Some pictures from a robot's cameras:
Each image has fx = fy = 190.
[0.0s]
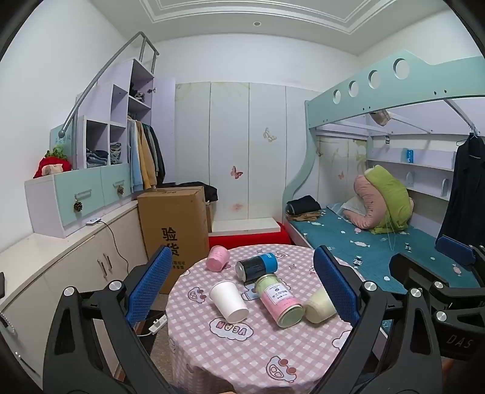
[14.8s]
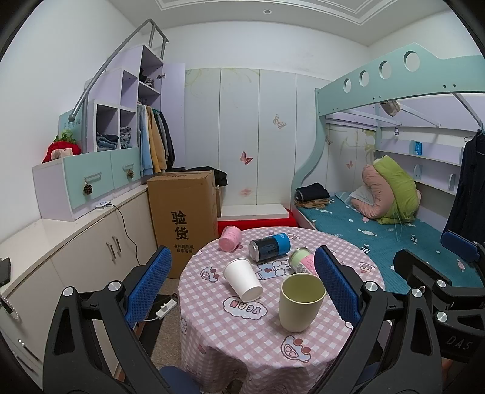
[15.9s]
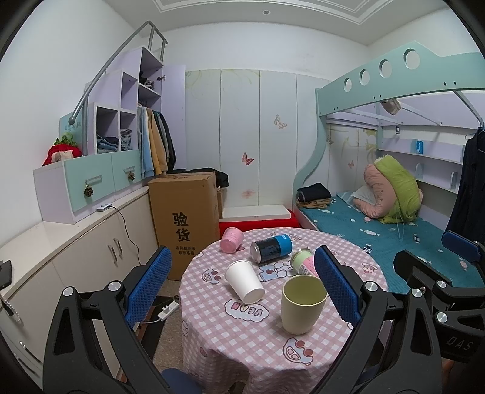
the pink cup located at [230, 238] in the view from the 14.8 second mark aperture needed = 6.5 cm.
